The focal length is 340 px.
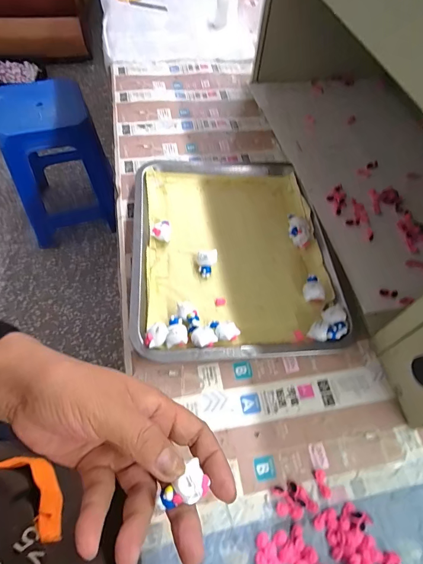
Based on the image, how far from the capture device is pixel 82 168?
1.648 meters

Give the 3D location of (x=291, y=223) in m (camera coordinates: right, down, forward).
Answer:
(0.112, -0.081, 0.469)

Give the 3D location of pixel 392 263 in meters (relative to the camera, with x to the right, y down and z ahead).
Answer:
(0.243, -0.025, 0.453)

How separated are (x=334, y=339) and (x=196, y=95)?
1.784 ft

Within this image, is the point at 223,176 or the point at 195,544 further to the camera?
the point at 223,176

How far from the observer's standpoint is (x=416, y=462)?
1.097 feet

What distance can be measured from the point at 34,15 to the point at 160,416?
8.689 ft

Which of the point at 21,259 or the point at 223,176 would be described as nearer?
the point at 223,176

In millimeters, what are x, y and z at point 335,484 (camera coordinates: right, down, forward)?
(117, 192, 320)

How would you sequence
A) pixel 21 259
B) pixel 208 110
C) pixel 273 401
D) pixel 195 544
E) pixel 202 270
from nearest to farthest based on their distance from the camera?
pixel 195 544
pixel 273 401
pixel 202 270
pixel 208 110
pixel 21 259

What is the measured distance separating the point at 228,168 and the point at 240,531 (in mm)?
469

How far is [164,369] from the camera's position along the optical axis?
0.366 metres

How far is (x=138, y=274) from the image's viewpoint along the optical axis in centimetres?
41.8

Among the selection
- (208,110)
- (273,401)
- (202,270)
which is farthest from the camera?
(208,110)

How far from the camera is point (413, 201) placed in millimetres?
521

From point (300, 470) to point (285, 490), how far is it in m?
0.025

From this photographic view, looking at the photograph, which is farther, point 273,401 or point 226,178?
point 226,178

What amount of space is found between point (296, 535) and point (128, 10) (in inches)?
44.42

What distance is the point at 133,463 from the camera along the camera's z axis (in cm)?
24.2

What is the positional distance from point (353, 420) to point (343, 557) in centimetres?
11.7

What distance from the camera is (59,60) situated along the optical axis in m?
2.110

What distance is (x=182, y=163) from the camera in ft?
1.717

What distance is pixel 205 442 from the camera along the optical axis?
0.247 metres
